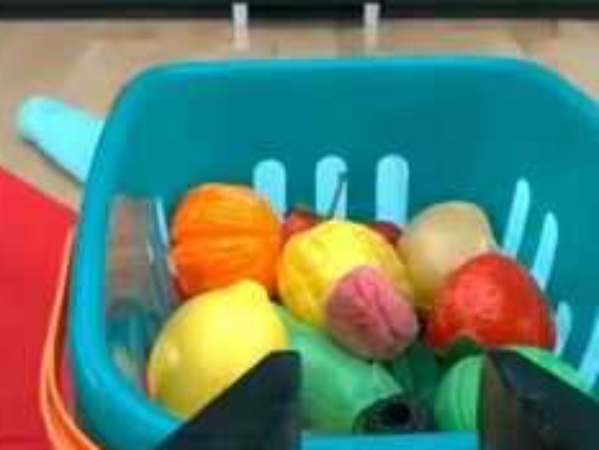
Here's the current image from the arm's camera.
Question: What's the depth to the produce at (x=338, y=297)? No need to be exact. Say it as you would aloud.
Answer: Twenty-seven centimetres.

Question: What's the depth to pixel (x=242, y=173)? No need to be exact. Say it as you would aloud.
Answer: Thirty-six centimetres.

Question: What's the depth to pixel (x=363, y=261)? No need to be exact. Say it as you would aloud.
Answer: Thirty centimetres.

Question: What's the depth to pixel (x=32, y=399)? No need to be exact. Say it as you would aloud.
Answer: Thirty centimetres.

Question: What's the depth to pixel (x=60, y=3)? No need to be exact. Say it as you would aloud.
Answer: Seventy-one centimetres.

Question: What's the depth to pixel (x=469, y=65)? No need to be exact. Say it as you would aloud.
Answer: Thirty-four centimetres.

